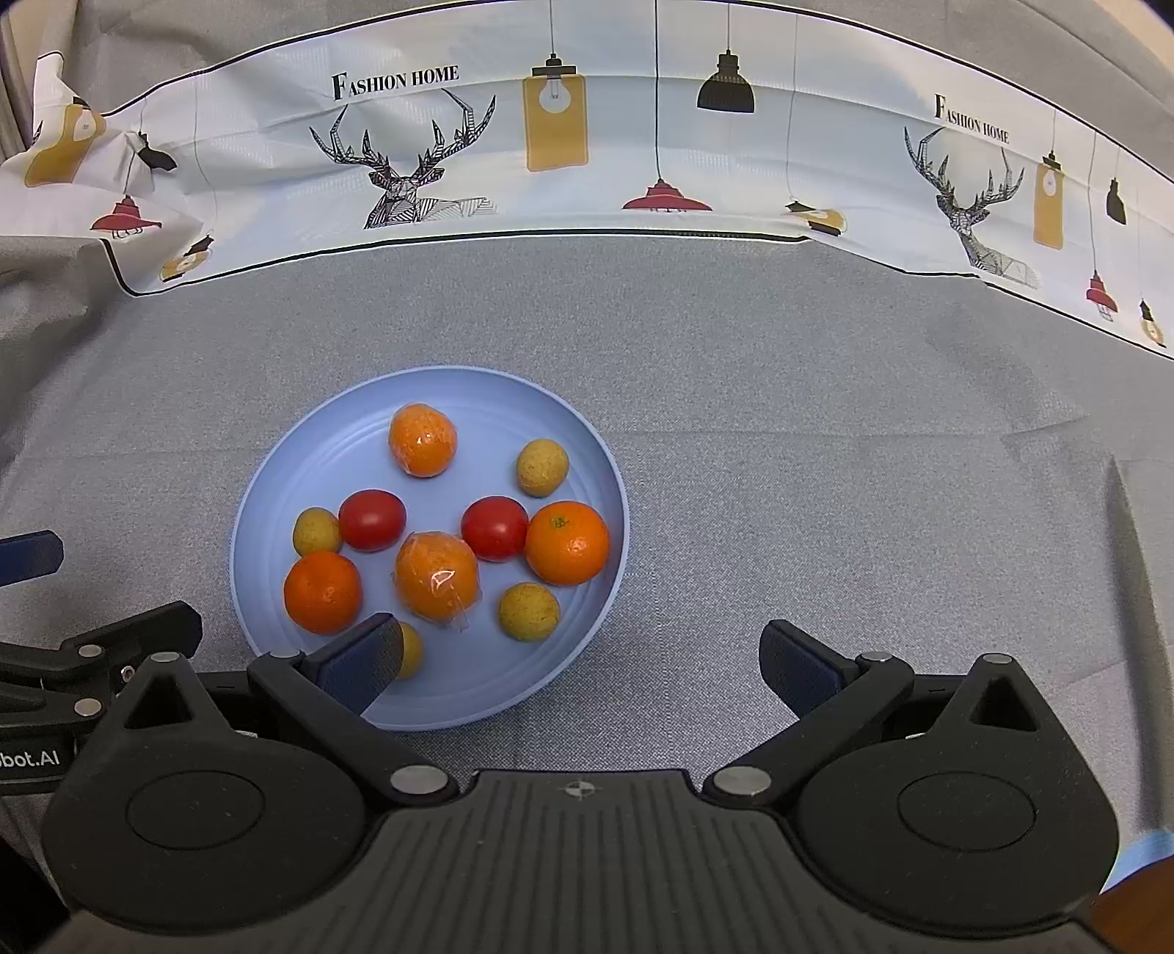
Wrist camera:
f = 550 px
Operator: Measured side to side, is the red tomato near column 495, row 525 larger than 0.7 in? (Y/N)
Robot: Y.
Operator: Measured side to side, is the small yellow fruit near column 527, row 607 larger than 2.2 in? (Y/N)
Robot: N.
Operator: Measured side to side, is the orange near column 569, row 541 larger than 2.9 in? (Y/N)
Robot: N.
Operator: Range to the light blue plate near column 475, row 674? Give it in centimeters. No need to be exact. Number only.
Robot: 23
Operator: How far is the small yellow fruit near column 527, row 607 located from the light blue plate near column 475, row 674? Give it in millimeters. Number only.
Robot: 39
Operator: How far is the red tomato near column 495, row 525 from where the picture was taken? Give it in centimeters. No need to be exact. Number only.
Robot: 25
